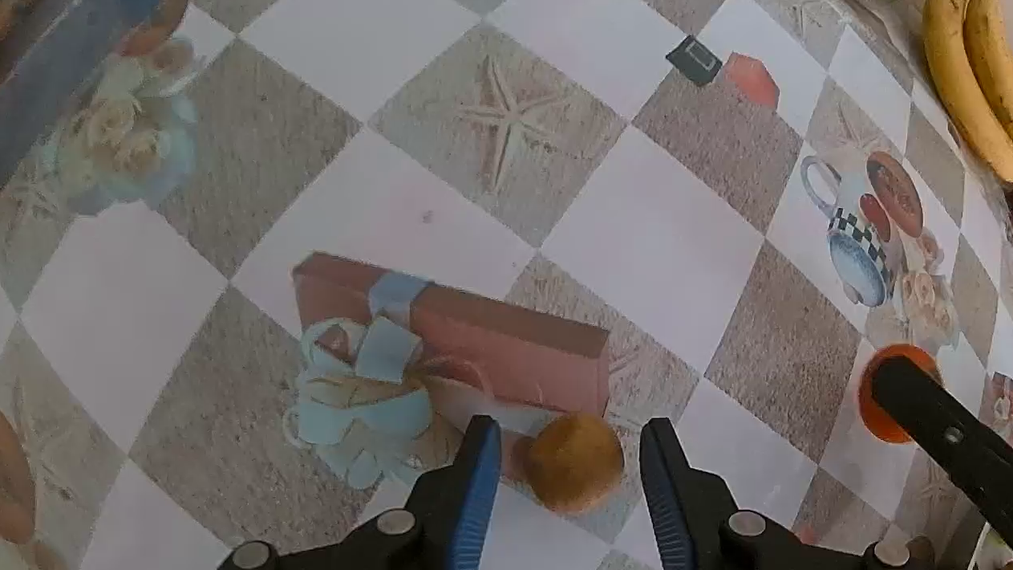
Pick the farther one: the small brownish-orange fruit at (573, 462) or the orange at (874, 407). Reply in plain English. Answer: When the small brownish-orange fruit at (573, 462) and the orange at (874, 407) are compared by camera distance, the farther is the orange.
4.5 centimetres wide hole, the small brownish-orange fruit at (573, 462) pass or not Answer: Yes
